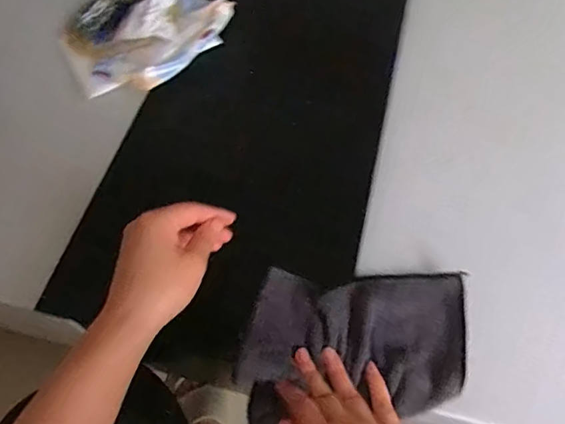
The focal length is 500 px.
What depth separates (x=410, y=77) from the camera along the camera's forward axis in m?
0.59

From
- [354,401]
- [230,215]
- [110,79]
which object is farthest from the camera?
[110,79]

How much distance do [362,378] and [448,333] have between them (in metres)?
0.08

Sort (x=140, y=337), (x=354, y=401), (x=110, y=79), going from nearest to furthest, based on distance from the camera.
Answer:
(x=140, y=337) < (x=354, y=401) < (x=110, y=79)

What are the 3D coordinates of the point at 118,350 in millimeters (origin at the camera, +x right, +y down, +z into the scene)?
(-111, 94, 348)

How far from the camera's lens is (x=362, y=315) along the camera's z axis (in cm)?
44.4

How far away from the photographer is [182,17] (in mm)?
604

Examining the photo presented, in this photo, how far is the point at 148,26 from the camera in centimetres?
57.0

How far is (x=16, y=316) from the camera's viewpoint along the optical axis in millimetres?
506

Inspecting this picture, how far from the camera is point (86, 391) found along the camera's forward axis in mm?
334

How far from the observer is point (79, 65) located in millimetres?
593

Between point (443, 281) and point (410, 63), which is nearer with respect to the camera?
point (443, 281)

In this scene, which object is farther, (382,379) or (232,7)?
(232,7)

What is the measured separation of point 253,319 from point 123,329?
0.421 ft

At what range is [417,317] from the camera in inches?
17.40

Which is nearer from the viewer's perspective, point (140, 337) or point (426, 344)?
point (140, 337)

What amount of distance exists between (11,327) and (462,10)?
658 millimetres

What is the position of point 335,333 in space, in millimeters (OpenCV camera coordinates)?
(46, 104, 436)

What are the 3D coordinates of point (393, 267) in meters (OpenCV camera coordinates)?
(0.107, 0.053, 0.487)

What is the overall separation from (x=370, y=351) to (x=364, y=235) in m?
0.11

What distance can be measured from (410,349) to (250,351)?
13.5cm

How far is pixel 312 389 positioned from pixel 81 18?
1.683ft

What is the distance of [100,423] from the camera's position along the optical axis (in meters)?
0.34
